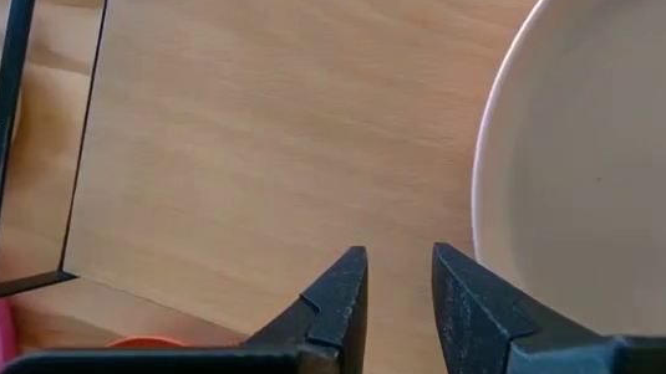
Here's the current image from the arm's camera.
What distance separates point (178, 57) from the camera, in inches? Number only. 7.1
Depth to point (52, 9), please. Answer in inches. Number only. 15.6
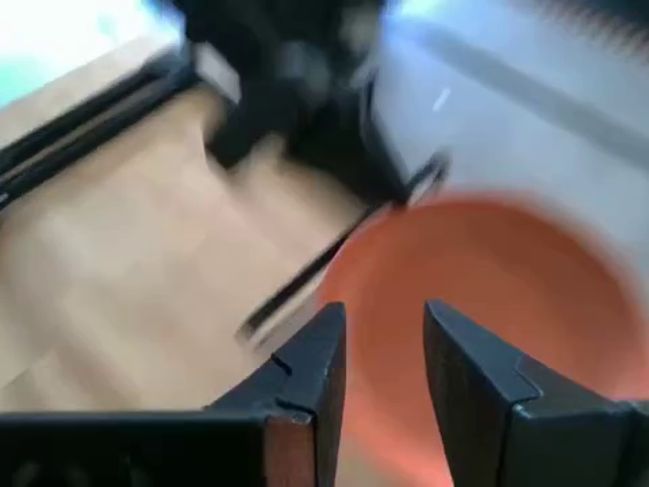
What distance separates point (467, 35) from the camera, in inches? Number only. 82.0
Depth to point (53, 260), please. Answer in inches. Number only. 21.2
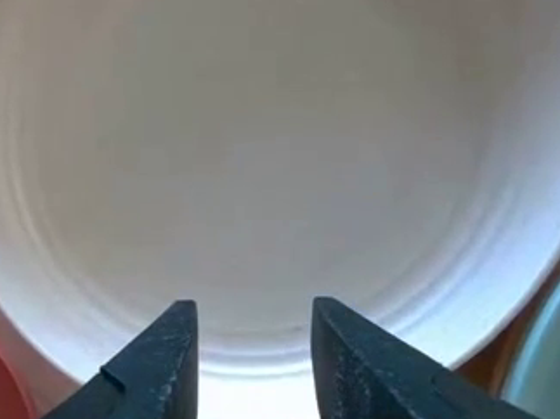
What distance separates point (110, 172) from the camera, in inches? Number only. 7.9
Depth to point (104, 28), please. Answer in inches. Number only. 7.8
